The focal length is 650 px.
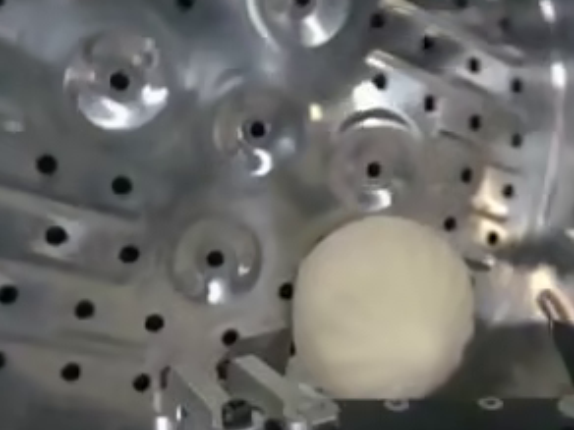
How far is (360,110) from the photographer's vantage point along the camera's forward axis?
10.21 inches

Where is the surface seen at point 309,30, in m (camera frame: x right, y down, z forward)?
(0.009, -0.071, 0.248)

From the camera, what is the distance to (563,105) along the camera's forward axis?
0.277 m

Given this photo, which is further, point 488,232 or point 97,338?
point 488,232

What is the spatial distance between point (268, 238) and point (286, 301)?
27 mm

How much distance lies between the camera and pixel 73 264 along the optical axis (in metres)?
0.240

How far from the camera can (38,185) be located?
0.232 m

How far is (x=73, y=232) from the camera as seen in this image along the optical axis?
23.8 cm

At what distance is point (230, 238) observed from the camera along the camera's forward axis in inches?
10.00

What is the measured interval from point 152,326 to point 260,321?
0.040 meters

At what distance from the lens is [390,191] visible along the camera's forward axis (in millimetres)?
267

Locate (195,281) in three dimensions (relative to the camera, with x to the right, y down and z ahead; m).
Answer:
(-0.033, 0.025, 0.254)

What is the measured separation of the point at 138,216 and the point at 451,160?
12.8 centimetres

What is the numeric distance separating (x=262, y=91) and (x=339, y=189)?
0.162ft

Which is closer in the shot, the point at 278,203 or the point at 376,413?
the point at 376,413

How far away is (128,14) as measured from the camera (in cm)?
22.9
